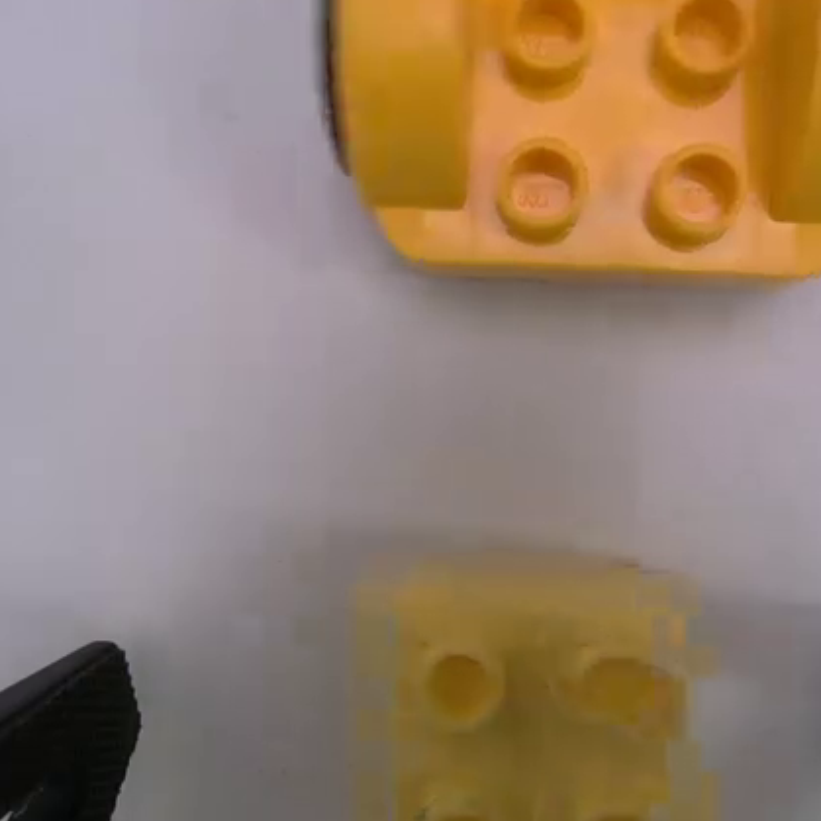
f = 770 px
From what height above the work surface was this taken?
Approximately 10.1 centimeters

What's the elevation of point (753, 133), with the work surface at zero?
Approximately 2.2 centimeters

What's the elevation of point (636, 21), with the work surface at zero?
Approximately 2.2 centimeters

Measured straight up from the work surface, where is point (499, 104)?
Approximately 2.3 centimeters

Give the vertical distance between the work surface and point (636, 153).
Approximately 2.2 centimeters

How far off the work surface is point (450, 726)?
Approximately 2.2 centimeters

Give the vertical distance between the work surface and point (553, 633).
Approximately 2.0 centimeters

